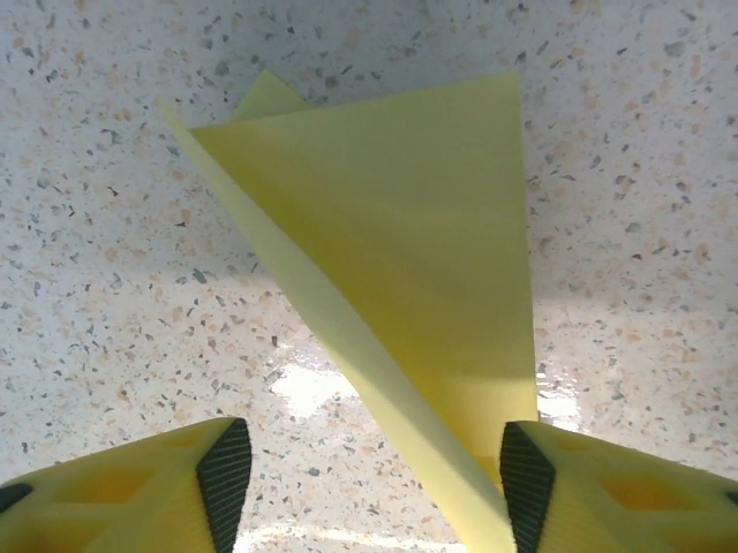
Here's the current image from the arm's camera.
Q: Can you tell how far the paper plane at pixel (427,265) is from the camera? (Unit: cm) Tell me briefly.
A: The paper plane at pixel (427,265) sits 12.5 centimetres from the camera.
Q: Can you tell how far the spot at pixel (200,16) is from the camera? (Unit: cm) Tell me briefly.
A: The spot at pixel (200,16) sits 11.4 centimetres from the camera.
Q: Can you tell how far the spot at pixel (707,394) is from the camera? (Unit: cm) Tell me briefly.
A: The spot at pixel (707,394) sits 12.9 centimetres from the camera.
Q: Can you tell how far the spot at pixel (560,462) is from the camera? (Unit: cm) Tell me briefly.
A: The spot at pixel (560,462) sits 7.0 centimetres from the camera.
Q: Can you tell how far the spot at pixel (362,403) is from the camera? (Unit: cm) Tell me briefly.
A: The spot at pixel (362,403) sits 14.0 centimetres from the camera.
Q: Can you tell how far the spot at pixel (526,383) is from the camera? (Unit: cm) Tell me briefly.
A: The spot at pixel (526,383) sits 13.2 centimetres from the camera.
